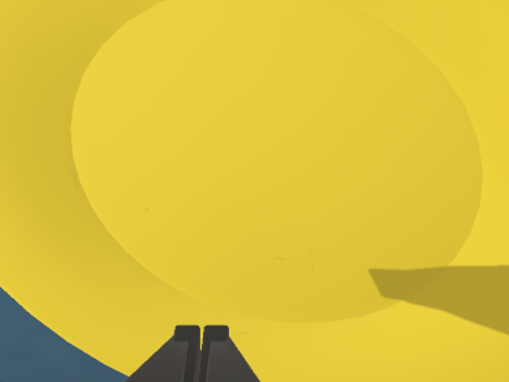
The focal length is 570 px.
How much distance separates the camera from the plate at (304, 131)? 5.5 inches
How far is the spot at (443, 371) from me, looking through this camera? 6.8 inches
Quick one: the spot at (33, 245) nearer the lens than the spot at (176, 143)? no
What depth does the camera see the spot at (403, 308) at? 6.7 inches
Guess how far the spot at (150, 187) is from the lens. 6.4 inches
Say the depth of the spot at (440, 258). 6.1 inches
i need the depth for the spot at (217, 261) 6.9 inches
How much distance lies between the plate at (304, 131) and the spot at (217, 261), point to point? 2.2 inches
